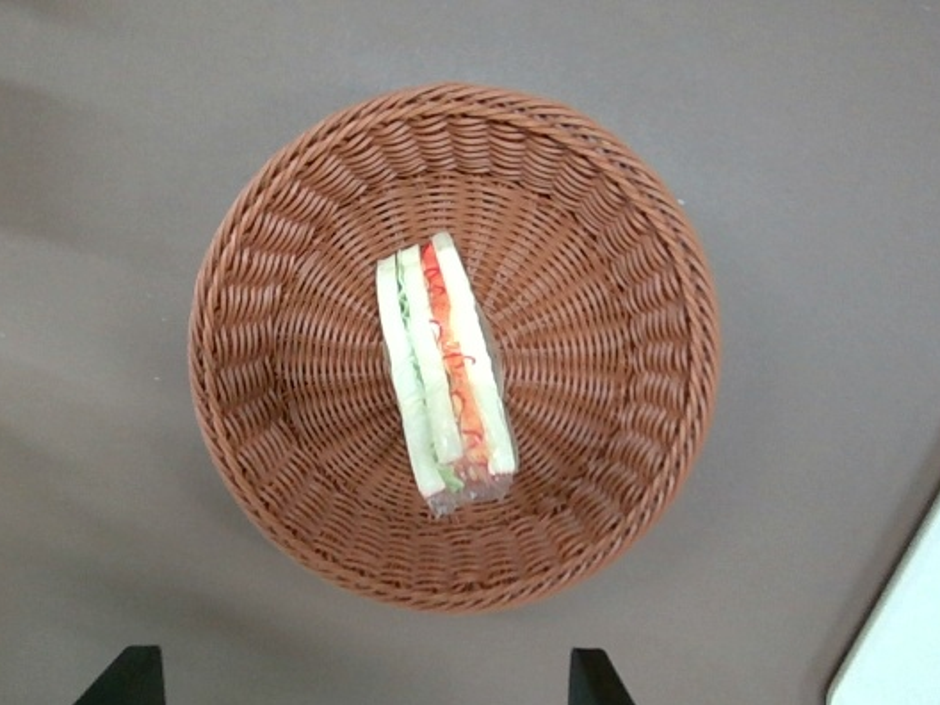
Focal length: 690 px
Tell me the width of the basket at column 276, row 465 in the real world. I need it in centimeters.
29.1 cm
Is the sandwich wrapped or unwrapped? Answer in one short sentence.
The sandwich is wrapped in clear plastic.
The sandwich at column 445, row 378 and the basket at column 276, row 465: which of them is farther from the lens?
The basket
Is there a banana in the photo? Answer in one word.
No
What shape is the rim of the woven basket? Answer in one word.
Round
